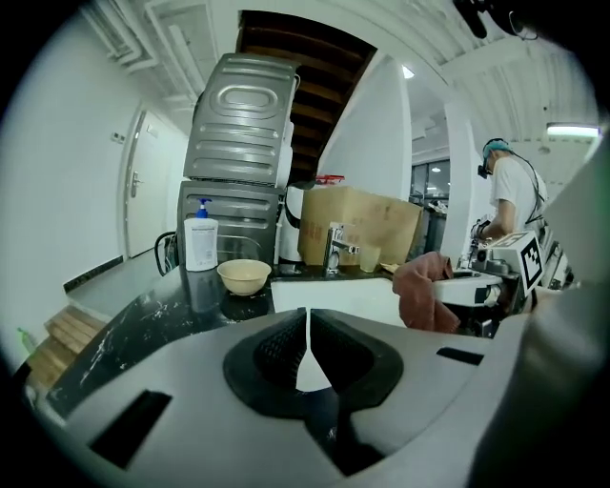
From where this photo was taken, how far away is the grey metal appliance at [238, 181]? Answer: The range from the camera to the grey metal appliance at [238, 181] is 25 in.
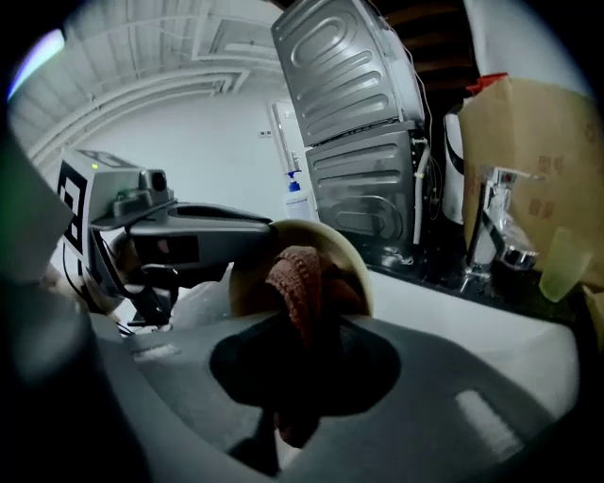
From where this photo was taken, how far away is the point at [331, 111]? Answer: The range from the camera to the point at [331, 111] is 19 in.
